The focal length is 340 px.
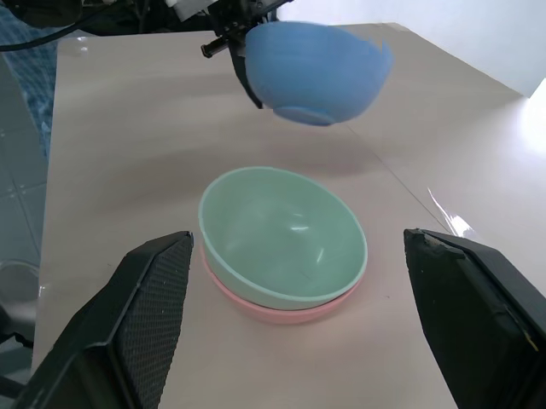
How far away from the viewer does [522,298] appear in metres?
0.061

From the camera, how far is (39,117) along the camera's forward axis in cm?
93.1

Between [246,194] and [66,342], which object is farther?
[246,194]

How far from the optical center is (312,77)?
25.9 centimetres

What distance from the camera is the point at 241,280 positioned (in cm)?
20.8

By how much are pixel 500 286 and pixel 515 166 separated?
20.46 inches

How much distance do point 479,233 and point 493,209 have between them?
0.054 m

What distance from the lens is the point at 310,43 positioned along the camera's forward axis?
0.247 m

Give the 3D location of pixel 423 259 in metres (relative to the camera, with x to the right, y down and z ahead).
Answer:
(0.041, 0.014, 0.088)

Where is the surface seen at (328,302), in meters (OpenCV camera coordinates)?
(0.040, 0.065, 0.221)

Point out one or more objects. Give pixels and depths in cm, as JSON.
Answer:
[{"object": "pink bowl", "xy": [283, 317], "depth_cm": 23.0}]

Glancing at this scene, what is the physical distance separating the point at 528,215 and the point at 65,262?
51.0 cm

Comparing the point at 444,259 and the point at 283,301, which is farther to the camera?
the point at 283,301

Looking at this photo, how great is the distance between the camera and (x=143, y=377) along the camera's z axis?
0.065 metres

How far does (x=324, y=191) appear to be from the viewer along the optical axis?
0.291 m

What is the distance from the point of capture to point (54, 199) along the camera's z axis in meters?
0.346

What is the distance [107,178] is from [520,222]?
1.580 ft

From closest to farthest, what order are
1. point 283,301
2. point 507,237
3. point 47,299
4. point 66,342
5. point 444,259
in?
point 66,342 < point 444,259 < point 283,301 < point 47,299 < point 507,237
